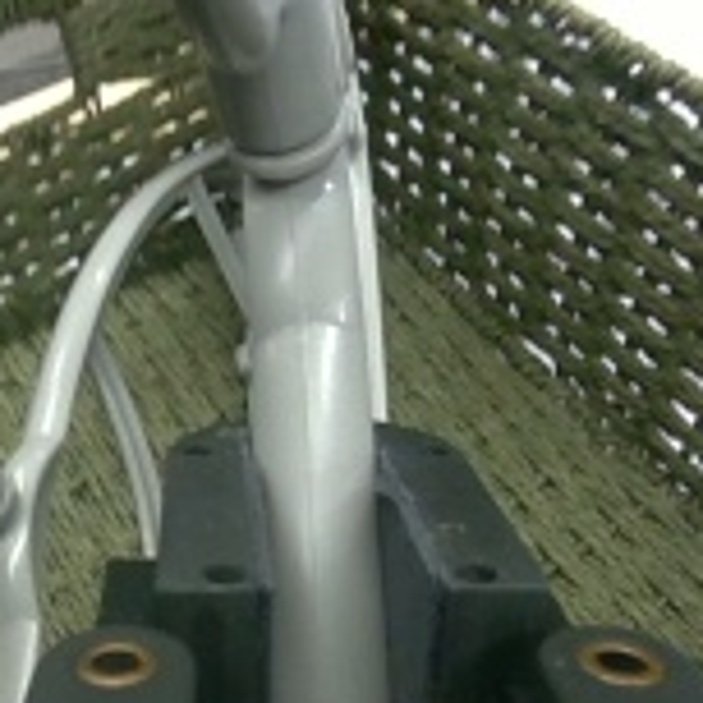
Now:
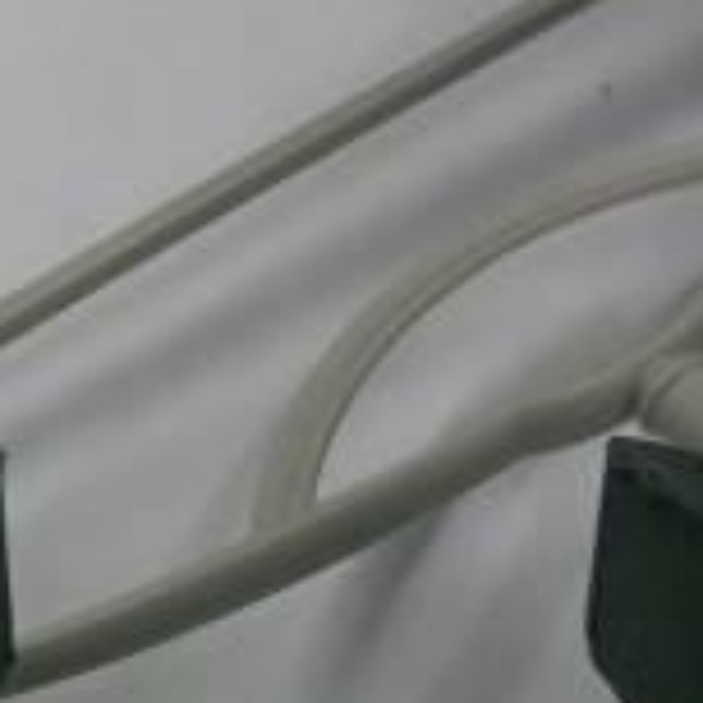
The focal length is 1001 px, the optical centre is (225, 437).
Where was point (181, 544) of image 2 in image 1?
out of view
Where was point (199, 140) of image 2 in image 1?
out of view
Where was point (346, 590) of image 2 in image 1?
out of view
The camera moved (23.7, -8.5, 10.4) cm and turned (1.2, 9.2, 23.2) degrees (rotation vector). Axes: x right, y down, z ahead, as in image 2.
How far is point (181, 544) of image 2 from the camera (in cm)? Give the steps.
Same point in image 1: out of view, so can't triangulate
Estimated depth ≈ 20.2 cm
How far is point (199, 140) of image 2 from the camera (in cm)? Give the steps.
Same point in image 1: out of view, so can't triangulate
Estimated depth ≈ 27.3 cm
